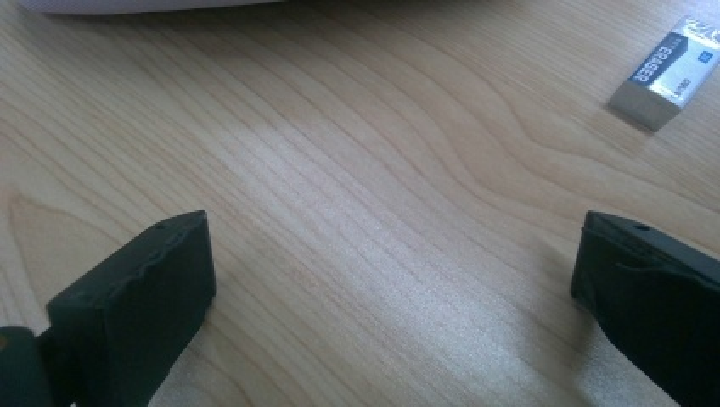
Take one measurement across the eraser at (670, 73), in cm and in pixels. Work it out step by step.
Actual span ~ 1.8 cm
Endpoints: (650, 55), (694, 95)
Span in pixels = sqrt((694 - 650)**2 + (95 - 55)**2) = 59 px
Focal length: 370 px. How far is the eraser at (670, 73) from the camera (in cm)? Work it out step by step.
Distance from the camera = focal length * actual span / span in pixels = 370 * 1.8 / 59 = 11.3 cm
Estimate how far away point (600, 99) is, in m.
0.125
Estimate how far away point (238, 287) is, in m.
0.097
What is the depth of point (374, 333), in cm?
9.2
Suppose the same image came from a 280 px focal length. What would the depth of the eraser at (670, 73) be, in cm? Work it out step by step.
Distance from the camera = focal length * actual span / span in pixels = 280 * 1.8 / 59 = 8.5 cm
